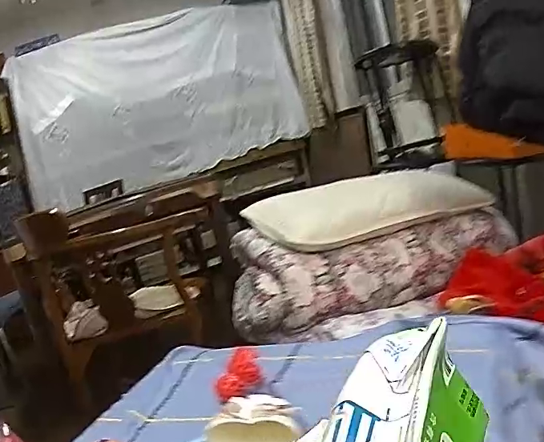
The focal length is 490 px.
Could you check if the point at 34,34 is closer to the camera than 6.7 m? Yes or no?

yes

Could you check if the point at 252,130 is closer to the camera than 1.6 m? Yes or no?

no

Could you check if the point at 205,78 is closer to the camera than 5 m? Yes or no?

yes

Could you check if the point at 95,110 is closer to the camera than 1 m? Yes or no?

no

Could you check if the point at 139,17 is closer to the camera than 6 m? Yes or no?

yes

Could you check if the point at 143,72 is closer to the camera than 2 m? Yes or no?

no

